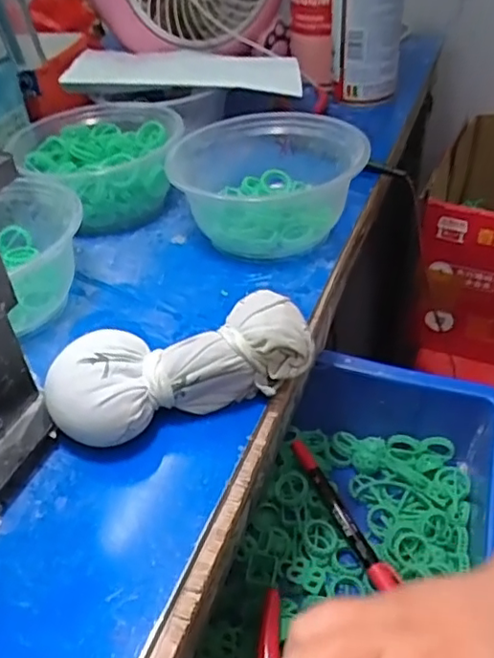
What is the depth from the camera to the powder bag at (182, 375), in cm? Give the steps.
Edges: (46, 407), (307, 324)
Actual size across the line of sight ≈ 14.4 cm
Size in the image = √((307 − 46)² + (407 − 324)²) = 274 px
Focal length ≈ 600 px
Distance = focal length × actual size ÷ size in the image = 600 × 14.4 ÷ 274 = 31.5 cm
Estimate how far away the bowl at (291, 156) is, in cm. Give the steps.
Edges: (165, 162), (367, 162)
Actual size across the line of sight ≈ 14.6 cm
Size in the image = 367 − 165 = 202 px
Distance = focal length × actual size ÷ size in the image = 600 × 14.6 ÷ 202 = 43.4 cm
